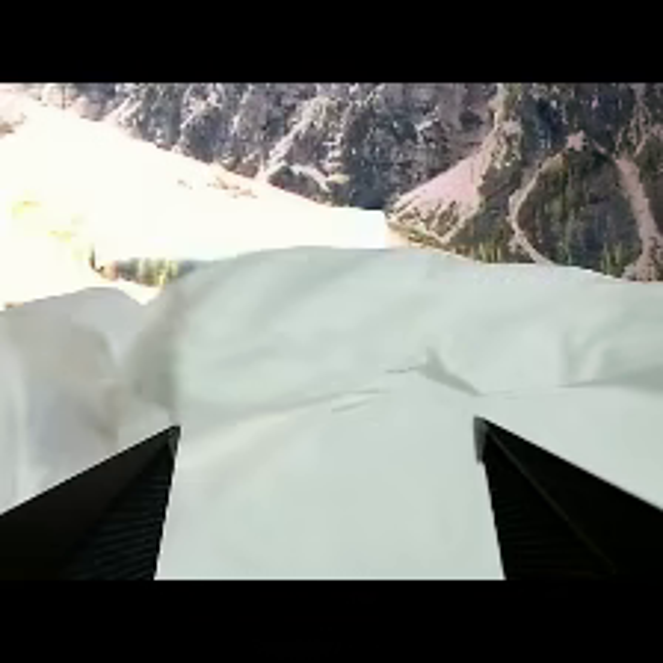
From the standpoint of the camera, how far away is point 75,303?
373 mm

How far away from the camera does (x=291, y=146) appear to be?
0.437m

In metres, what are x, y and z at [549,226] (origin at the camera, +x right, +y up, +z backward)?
(0.174, 0.085, -0.517)

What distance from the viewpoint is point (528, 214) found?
0.510m

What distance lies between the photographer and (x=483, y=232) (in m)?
0.491

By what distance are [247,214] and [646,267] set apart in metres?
0.328

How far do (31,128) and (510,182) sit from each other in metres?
0.319

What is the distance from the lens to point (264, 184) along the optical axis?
426mm

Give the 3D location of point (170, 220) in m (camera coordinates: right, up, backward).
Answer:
(-0.078, 0.069, -0.399)

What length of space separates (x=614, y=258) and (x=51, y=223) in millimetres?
403

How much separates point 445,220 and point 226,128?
0.520ft

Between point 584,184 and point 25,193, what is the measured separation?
0.395 m

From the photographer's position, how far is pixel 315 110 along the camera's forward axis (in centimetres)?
44.7

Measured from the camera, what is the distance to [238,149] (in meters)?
0.421

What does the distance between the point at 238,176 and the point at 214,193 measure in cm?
1.9

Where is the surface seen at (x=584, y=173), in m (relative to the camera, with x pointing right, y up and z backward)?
(0.209, 0.129, -0.538)

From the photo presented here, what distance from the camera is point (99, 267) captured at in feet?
1.249

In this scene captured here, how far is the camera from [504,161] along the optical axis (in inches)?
19.99
